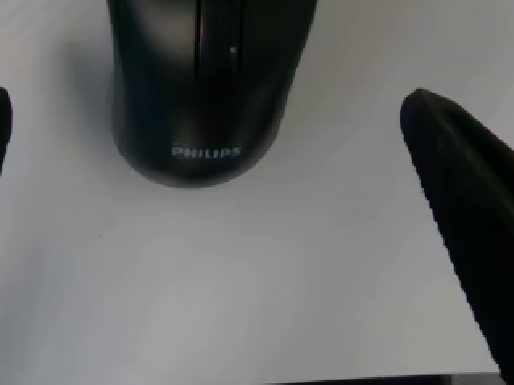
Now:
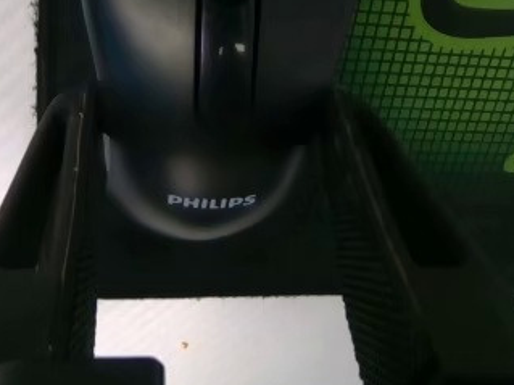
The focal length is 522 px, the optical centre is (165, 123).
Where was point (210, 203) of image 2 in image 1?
moved
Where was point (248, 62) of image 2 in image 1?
moved
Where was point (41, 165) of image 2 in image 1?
on the gripper
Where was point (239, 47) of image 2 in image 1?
moved
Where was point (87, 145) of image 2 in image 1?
on the gripper
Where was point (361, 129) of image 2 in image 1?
on the gripper
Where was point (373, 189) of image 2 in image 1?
on the gripper
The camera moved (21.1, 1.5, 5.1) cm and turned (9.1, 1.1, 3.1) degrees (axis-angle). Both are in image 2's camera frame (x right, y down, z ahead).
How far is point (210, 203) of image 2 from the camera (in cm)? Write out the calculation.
Same point in image 1: it moved, so can't triangulate
Depth ≈ 12.0 cm
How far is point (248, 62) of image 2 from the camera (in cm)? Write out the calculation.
Same point in image 1: it moved, so can't triangulate
Depth ≈ 10.5 cm
